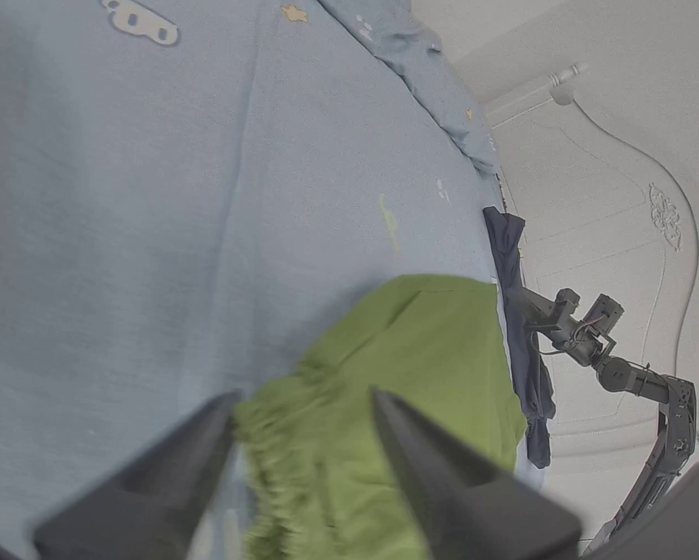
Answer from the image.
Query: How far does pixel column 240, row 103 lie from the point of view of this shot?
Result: 13.8 centimetres.
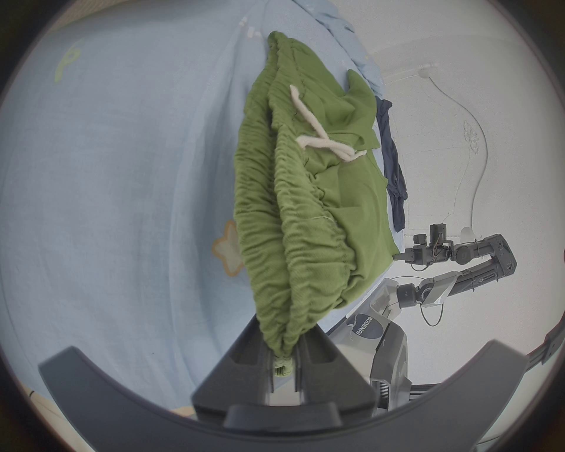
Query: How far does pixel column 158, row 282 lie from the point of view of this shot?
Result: 6.9 centimetres.
